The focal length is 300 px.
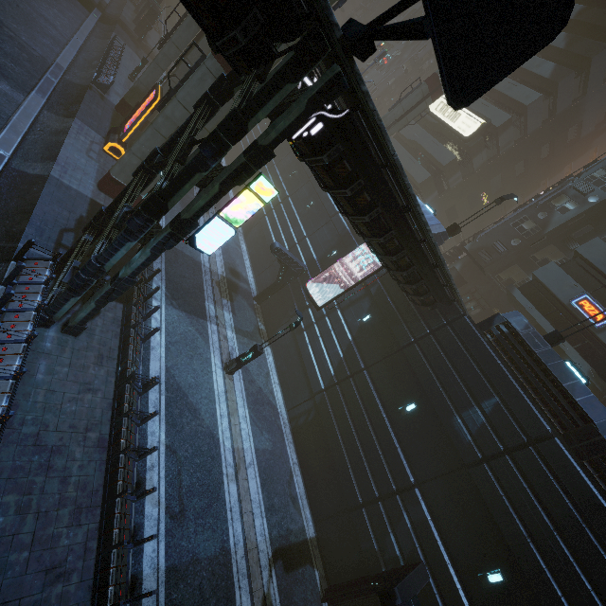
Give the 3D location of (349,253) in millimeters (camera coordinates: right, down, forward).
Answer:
(3188, -3381, 20609)

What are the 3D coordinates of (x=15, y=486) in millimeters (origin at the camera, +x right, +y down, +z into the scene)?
(-7387, 4710, 7789)

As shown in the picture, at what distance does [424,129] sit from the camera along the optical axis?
39031 millimetres

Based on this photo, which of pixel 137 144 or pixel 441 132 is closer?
pixel 137 144

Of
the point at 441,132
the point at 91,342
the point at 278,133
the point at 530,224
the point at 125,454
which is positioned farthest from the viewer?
the point at 441,132

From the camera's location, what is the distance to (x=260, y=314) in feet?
78.0

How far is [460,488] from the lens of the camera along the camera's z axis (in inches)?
512

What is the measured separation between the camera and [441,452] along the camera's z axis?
1387cm

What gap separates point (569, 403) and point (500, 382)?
2430 mm

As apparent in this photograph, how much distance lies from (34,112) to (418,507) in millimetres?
27658

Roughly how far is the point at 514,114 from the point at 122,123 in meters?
38.0

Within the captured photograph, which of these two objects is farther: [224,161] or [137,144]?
[224,161]

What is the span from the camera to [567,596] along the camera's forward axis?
10.2m

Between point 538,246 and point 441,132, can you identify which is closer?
point 538,246

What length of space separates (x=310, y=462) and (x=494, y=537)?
8.91 m

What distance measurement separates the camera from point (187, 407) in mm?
13383

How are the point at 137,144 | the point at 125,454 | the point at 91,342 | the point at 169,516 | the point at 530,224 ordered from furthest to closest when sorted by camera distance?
the point at 530,224 → the point at 137,144 → the point at 91,342 → the point at 169,516 → the point at 125,454

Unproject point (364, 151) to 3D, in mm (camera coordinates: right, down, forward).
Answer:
(1594, -3965, 7906)

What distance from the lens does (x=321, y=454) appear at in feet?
55.9

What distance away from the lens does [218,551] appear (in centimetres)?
1105

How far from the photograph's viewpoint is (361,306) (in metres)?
19.3

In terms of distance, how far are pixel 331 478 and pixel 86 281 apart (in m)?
14.7

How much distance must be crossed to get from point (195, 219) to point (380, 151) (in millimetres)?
5937
